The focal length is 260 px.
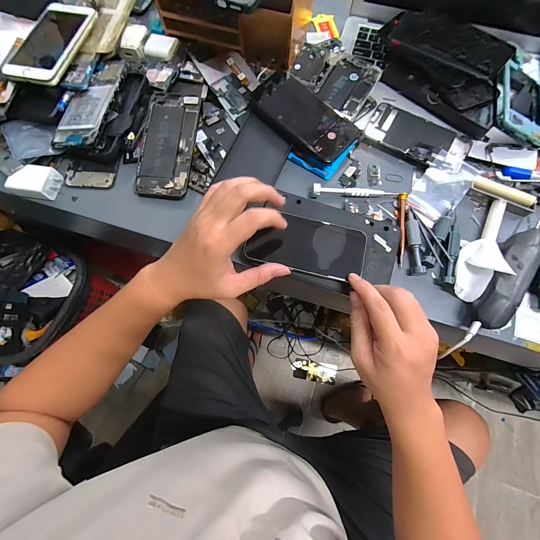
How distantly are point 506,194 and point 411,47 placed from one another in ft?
0.854

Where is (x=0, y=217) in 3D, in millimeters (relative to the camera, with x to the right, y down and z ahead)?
(-706, -139, 690)

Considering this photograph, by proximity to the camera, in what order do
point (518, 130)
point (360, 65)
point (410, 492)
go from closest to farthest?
1. point (410, 492)
2. point (518, 130)
3. point (360, 65)

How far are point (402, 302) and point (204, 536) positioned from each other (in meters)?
0.261

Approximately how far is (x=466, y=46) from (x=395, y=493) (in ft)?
2.008

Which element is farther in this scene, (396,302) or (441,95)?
(441,95)

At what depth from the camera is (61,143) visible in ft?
1.177

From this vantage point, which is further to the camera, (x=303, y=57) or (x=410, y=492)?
(x=303, y=57)

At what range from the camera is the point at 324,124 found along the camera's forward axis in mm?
367

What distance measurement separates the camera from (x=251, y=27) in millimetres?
385

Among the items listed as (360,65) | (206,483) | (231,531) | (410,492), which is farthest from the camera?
(360,65)

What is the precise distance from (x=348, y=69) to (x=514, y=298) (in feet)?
1.294

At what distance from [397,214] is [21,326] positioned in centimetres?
89.9

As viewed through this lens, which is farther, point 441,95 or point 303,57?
point 303,57

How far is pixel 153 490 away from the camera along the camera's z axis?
230 mm

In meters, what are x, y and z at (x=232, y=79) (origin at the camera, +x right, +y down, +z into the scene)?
(-0.058, -0.293, 0.404)

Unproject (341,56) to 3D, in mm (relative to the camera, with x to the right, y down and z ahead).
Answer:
(114, -340, 419)

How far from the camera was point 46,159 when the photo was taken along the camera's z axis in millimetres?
371

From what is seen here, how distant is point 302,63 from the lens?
42.2 cm

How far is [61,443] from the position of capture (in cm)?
32.2

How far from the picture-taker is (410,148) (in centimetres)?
37.7

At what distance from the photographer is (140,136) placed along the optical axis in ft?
1.232

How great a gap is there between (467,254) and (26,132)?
0.625 m
